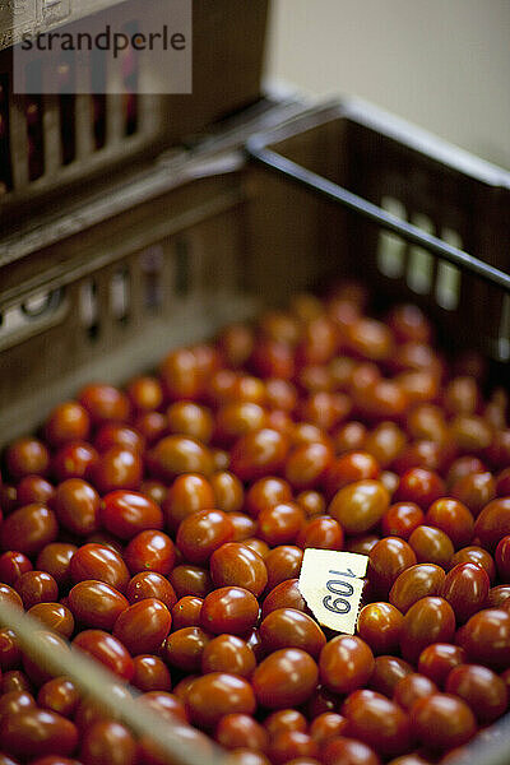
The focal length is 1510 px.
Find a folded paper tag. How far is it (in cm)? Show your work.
Position in the image: (333, 587)
Opposite edges: (327, 550), (342, 631)
Span in the image = sqrt((342 - 327)^2 + (631 - 550)^2) = 82 px
Physical span ≈ 3.7 cm
Depth = focal length * physical span / span in the image = 1510 * 3.7 / 82 = 68.1 cm
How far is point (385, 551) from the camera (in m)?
0.688
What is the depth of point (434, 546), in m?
0.695
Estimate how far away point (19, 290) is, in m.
0.747
